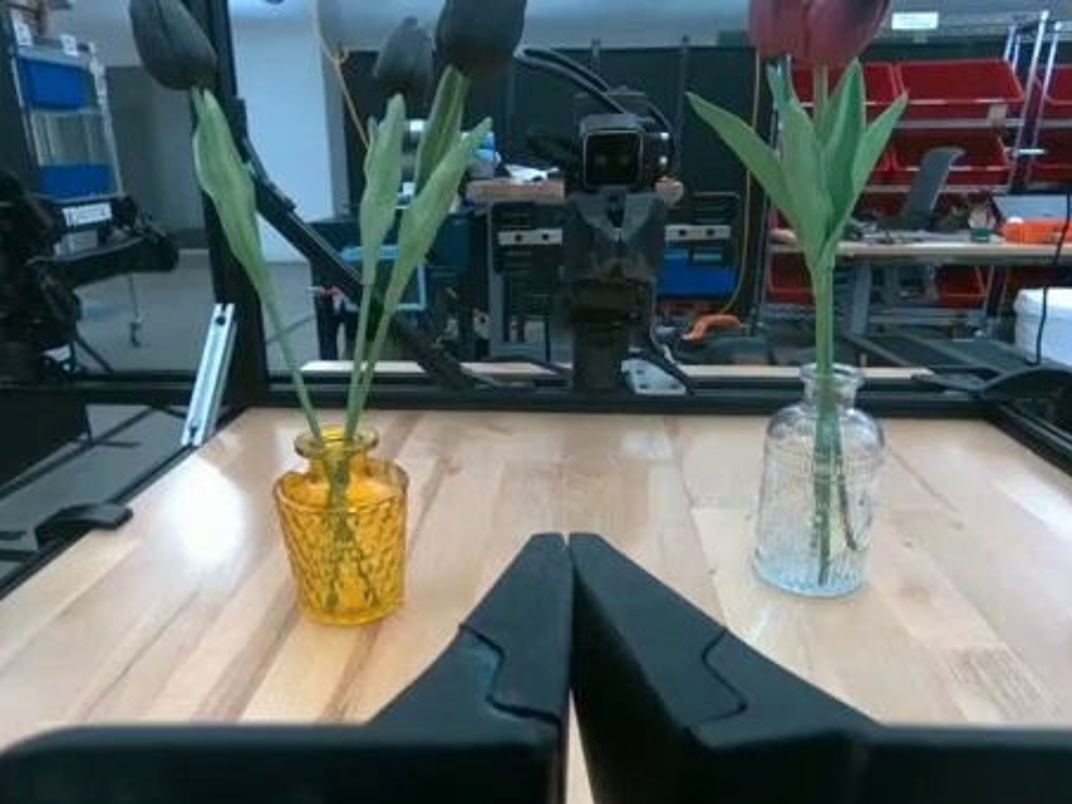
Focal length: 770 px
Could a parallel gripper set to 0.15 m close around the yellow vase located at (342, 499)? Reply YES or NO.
YES
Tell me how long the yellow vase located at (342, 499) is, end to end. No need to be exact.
Judging from the image, the yellow vase located at (342, 499) is about 0.11 m long.
